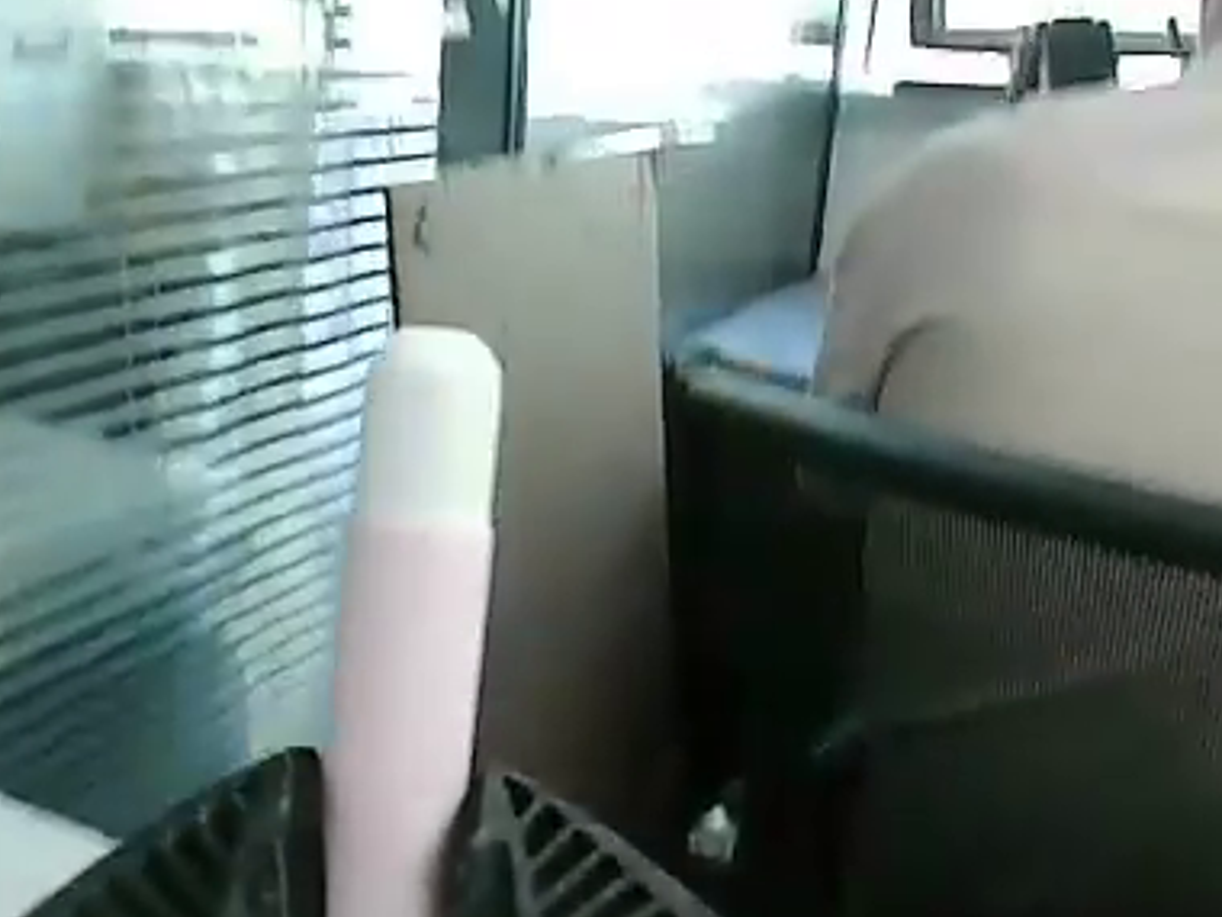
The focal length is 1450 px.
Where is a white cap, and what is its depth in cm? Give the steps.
Position in the image: (435, 387)
Opposite edges: (424, 520), (440, 330)
Size in pixels = sqrt((440 - 424)^2 + (520 - 330)^2) = 191 px
True size: about 1.7 cm
Depth = focal length * true size / size in pixels = 1450 * 1.7 / 191 = 12.9 cm
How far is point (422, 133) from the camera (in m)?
1.285
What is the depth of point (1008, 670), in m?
0.702
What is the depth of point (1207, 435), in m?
0.662
